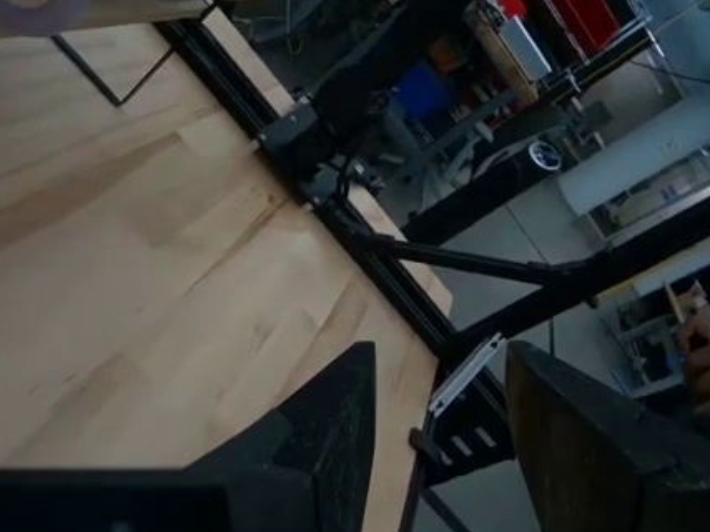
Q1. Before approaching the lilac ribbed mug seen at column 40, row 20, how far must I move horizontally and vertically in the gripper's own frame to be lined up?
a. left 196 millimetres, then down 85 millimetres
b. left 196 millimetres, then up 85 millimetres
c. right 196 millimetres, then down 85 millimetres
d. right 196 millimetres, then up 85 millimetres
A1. b. left 196 millimetres, then up 85 millimetres

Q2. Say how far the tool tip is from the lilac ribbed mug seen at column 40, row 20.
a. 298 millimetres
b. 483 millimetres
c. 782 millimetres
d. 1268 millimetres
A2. a. 298 millimetres

